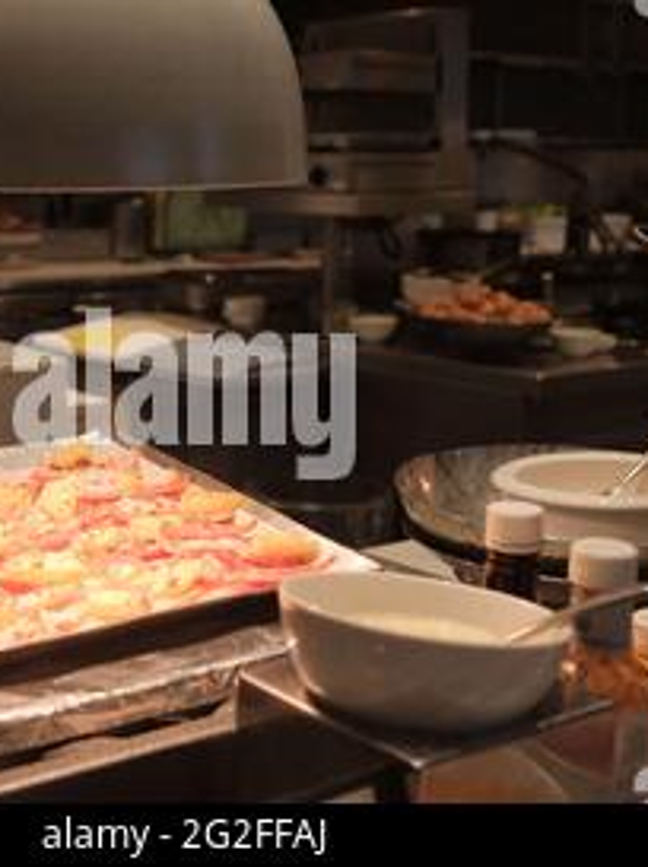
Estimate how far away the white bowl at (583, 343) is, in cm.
384.2
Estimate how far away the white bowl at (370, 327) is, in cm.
416.2
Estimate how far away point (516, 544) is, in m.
1.199
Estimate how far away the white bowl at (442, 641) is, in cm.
97.9
